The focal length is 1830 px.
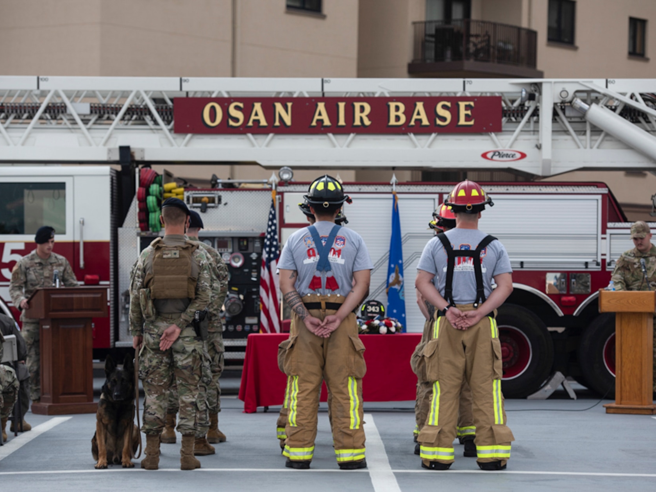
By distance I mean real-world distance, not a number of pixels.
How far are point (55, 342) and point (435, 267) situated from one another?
695 cm

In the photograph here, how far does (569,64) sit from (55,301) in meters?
35.2

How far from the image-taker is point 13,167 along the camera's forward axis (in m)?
21.6

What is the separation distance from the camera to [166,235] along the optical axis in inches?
512

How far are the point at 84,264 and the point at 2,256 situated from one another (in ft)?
3.18

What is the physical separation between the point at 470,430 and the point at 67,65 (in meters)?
27.3

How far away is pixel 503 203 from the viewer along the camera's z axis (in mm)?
21708

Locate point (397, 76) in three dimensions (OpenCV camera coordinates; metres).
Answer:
(1.84, -4.48, 48.36)

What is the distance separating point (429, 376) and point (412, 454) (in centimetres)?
153

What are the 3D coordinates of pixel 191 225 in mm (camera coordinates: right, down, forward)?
(-1221, -181, 16317)

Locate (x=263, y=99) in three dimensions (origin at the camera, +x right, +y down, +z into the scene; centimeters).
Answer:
(-82, -185, 2304)

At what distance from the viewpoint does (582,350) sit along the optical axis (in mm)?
21310

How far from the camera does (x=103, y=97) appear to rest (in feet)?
77.3

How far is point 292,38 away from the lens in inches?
1753

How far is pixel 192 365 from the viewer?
12874 millimetres

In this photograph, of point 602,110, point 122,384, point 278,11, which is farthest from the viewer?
point 278,11

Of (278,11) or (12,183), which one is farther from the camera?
(278,11)

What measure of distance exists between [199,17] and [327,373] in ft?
98.6

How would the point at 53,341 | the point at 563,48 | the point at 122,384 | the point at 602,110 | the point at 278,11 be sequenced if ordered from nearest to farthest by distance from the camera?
1. the point at 122,384
2. the point at 53,341
3. the point at 602,110
4. the point at 278,11
5. the point at 563,48

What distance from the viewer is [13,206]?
2140 cm

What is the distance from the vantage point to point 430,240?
42.6 ft

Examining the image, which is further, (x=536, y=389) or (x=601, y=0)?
(x=601, y=0)

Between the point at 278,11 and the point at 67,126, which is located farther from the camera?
the point at 278,11
